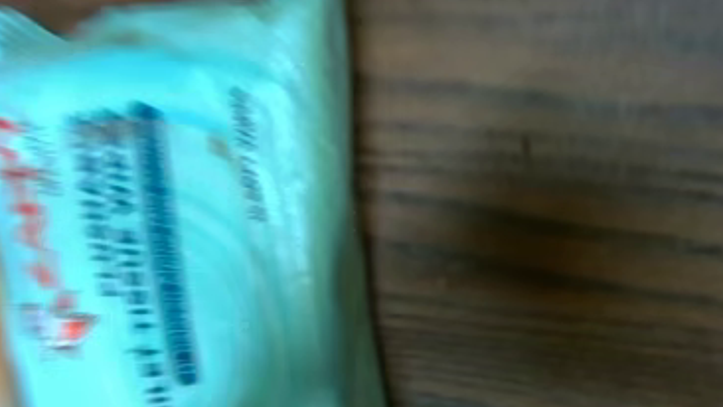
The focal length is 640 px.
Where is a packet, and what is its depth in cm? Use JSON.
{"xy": [151, 131], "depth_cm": 10.8}
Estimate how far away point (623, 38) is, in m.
0.11
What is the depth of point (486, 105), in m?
0.12
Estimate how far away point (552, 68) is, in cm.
11.6
